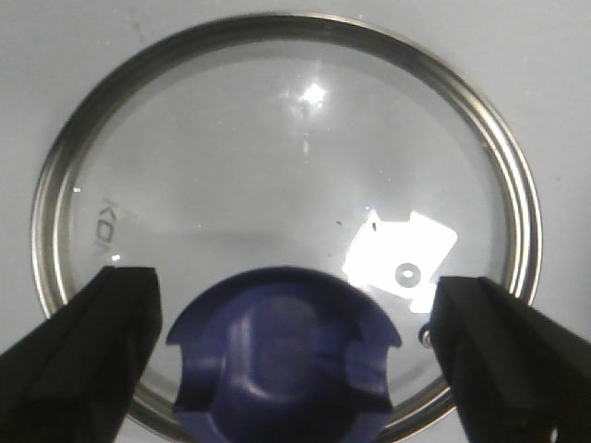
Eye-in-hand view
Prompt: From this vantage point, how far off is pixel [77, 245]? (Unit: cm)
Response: Around 17.1 cm.

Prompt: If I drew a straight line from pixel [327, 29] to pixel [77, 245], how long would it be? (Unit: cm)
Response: 11.9 cm or so.

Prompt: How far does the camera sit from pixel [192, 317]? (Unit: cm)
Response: Around 11.4 cm.

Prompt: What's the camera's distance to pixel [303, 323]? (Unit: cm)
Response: 11.8 cm from the camera.

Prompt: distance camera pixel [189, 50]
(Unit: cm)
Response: 14.5 cm, roughly.

